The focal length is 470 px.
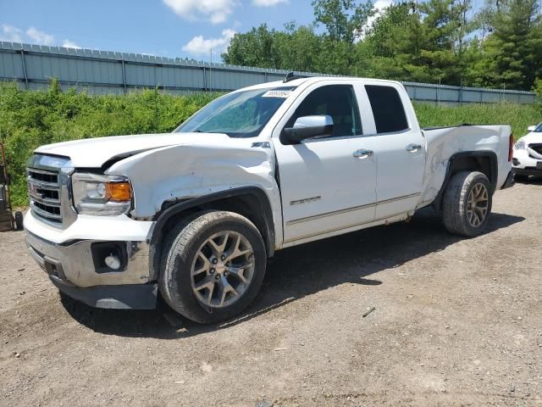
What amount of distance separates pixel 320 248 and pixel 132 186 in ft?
9.57

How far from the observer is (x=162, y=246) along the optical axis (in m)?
3.34

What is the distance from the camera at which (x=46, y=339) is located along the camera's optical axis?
11.2 feet

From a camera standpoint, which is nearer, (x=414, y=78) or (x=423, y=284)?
(x=423, y=284)

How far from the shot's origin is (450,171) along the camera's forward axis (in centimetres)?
564

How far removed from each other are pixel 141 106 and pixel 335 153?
34.4 feet

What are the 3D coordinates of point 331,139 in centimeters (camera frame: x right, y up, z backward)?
(56, 59, -430)

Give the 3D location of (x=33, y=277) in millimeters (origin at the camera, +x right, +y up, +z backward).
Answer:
(-2414, -753, -4727)

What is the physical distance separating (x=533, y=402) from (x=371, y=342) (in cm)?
102

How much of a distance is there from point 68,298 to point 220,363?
1.86 m

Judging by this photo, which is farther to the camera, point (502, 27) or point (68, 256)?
point (502, 27)

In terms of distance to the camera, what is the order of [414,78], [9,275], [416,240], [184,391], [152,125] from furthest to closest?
1. [414,78]
2. [152,125]
3. [416,240]
4. [9,275]
5. [184,391]

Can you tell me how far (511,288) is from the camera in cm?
418

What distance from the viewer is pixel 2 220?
656 cm

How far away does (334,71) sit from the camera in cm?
5566

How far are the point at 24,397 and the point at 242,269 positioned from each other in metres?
1.63

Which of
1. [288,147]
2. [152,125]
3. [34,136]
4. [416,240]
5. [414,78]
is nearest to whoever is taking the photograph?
[288,147]

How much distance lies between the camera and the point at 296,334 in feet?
11.0

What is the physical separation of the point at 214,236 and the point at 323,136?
1293 mm

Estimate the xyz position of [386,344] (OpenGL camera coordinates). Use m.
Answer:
(0.80, -0.97, -3.20)

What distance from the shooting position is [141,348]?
127 inches

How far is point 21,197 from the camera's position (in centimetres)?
844

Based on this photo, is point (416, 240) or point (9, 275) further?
point (416, 240)
